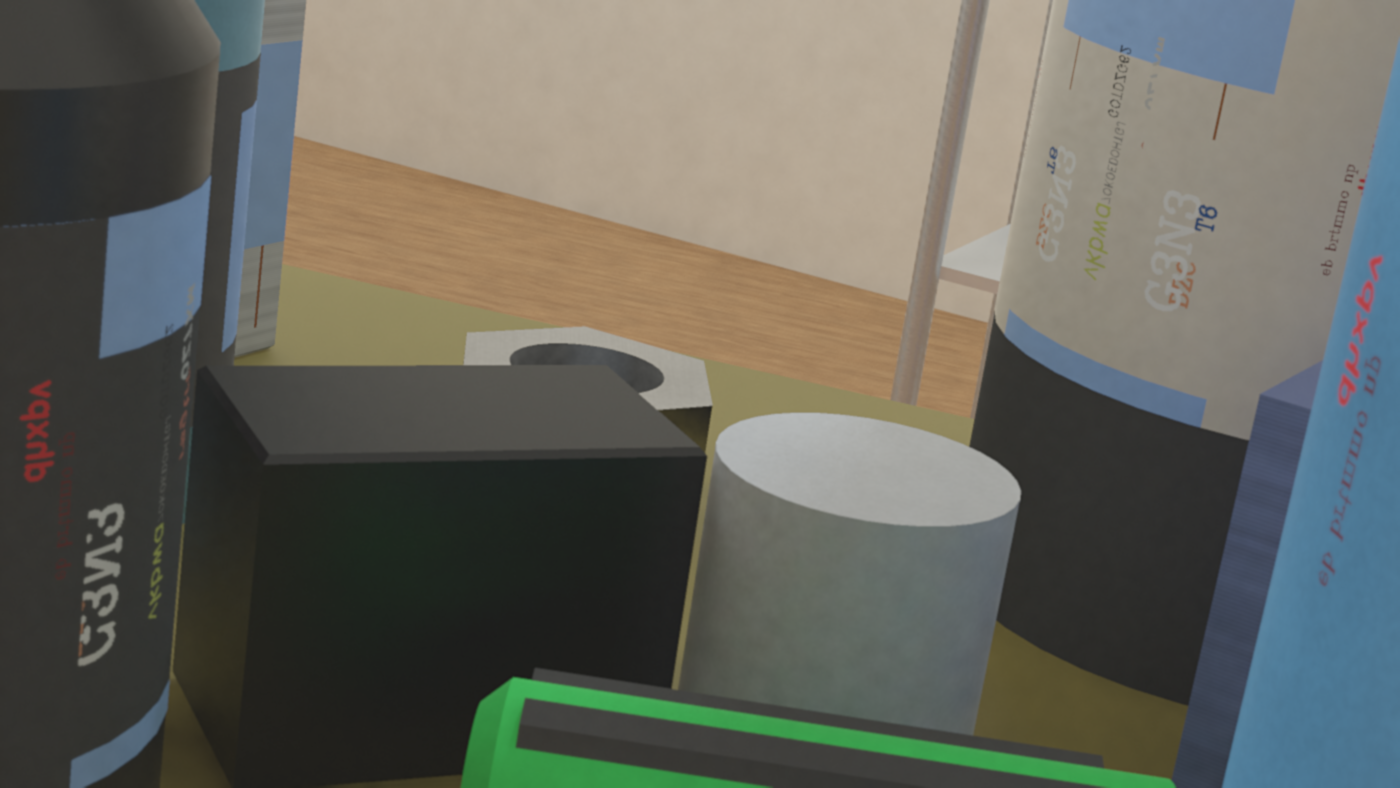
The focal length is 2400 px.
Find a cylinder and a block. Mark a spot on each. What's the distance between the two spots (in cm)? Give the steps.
Cylinder: pixel (849, 570), depth ≈ 27.2 cm
Block: pixel (418, 556), depth ≈ 27.4 cm
Offset across the image ≈ 4.9 cm
Depth offset = 27.4 - 27.2 = 0.2 cm
Straight-line distance = √(offset across the image² + depth offset²) = √(4.9² + 0.2²) = 4.9 cm
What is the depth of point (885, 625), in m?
0.275
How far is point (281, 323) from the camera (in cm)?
44.3
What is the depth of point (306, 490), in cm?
26.5
